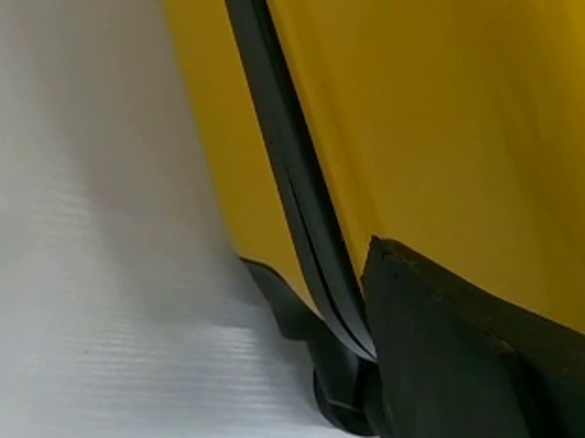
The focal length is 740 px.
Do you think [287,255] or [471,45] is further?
[287,255]

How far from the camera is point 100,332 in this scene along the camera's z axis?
323 mm

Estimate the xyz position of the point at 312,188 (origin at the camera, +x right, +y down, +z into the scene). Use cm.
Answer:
(0.6, -1.0, 23.4)

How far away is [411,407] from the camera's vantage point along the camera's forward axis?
0.127 meters

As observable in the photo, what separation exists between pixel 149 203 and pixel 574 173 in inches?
8.36

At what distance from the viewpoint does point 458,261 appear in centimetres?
19.3

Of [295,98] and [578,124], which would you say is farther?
[295,98]

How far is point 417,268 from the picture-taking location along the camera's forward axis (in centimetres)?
12.7

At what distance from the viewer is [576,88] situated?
15.2cm

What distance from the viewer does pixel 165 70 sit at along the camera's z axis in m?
0.333

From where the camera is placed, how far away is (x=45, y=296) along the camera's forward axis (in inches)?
12.28

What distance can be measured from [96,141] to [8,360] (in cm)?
10.2

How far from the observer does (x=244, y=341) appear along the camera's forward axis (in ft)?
1.166

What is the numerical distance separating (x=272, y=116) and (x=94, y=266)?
0.129 metres

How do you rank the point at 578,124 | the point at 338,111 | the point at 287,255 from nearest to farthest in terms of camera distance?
the point at 578,124
the point at 338,111
the point at 287,255

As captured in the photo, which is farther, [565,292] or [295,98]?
[295,98]

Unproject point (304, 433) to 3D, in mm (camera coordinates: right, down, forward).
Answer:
(5, 104, 371)

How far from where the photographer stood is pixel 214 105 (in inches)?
11.90

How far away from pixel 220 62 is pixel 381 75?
10.1 cm

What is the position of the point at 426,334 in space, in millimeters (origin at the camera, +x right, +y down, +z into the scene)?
(20, 18, 119)

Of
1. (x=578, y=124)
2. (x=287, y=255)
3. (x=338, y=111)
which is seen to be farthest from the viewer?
(x=287, y=255)

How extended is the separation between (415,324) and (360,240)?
102mm

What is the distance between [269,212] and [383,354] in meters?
0.144
